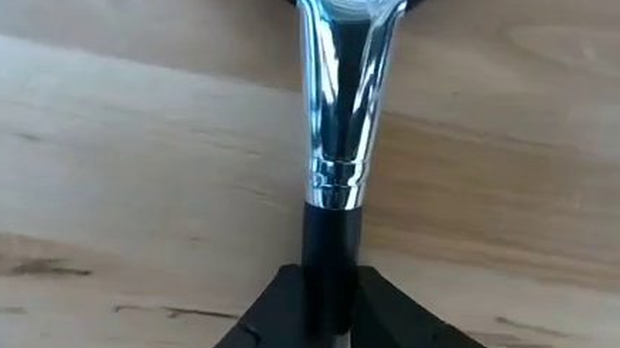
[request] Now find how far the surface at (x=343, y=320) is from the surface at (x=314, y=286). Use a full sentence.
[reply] The real-world distance between the surface at (x=314, y=286) and the surface at (x=343, y=320) is approximately 1 cm.
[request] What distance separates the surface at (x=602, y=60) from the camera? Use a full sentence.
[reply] The image puts the surface at (x=602, y=60) at a depth of 9 cm.
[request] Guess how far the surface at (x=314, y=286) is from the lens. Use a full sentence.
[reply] The estimated depth of the surface at (x=314, y=286) from the camera is 9 cm.
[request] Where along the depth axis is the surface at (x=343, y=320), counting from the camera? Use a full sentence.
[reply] From where the picture was taken, the surface at (x=343, y=320) is about 9 cm away.
